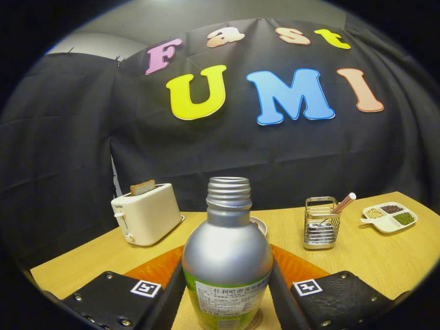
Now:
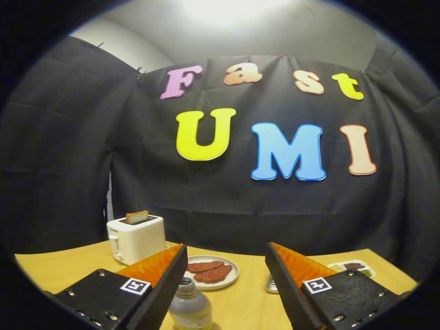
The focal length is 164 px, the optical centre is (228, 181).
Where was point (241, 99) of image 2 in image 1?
[228, 56]
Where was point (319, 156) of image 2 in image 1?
[323, 96]
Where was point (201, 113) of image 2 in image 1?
[190, 75]
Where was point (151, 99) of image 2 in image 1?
[136, 77]
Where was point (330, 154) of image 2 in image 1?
[334, 94]
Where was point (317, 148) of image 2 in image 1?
[319, 88]
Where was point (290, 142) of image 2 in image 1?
[289, 85]
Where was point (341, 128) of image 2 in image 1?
[338, 71]
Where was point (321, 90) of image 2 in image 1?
[307, 41]
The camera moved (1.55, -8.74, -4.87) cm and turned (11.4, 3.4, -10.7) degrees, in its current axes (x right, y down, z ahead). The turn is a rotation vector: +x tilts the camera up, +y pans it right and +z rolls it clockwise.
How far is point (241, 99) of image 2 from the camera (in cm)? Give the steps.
In image 1: (228, 56)
Lens distortion: too large to triangulate
Depth by eye ≈ 73.7 cm
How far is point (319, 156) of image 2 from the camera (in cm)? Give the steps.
In image 1: (323, 96)
Lens distortion: too large to triangulate
Depth by eye ≈ 63.0 cm
